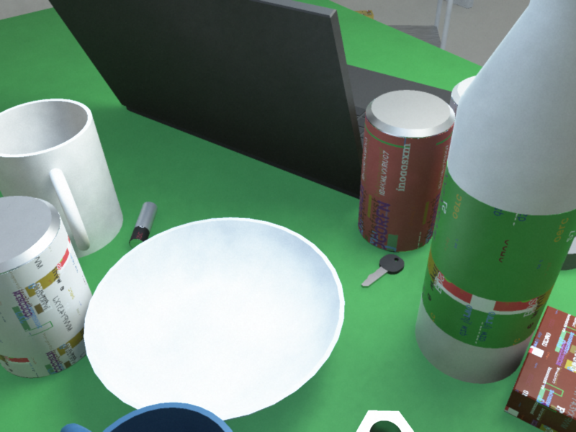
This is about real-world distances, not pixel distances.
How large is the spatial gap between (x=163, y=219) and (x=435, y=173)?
24.9 cm

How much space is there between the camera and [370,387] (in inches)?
14.45

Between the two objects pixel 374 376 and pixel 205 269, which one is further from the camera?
pixel 205 269

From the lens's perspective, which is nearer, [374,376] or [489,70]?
[489,70]

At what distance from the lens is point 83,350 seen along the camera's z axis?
1.263 ft

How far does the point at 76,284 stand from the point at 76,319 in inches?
0.98

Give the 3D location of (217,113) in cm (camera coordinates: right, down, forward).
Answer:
(-6.9, -10.1, 53.4)

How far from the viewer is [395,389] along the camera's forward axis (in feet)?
1.197

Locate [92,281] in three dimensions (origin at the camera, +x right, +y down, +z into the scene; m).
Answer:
(-0.162, 0.054, 0.449)

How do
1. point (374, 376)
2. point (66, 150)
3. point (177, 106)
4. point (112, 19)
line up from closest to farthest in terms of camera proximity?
1. point (374, 376)
2. point (66, 150)
3. point (112, 19)
4. point (177, 106)

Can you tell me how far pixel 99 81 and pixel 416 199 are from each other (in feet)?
1.622

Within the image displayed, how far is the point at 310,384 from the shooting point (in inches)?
14.58

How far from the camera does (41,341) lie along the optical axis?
1.166ft

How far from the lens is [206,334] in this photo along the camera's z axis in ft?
1.312

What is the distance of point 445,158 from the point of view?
41.1cm

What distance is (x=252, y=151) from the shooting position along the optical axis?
563mm

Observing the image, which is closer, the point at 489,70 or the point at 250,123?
the point at 489,70

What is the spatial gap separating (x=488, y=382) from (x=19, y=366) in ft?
1.040

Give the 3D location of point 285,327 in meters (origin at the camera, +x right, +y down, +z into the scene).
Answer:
(-0.002, 0.083, 0.401)

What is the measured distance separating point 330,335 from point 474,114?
17.0 cm

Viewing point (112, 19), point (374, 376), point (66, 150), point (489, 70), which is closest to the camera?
point (489, 70)

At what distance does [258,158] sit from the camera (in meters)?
0.568

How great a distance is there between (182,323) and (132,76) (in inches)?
11.62
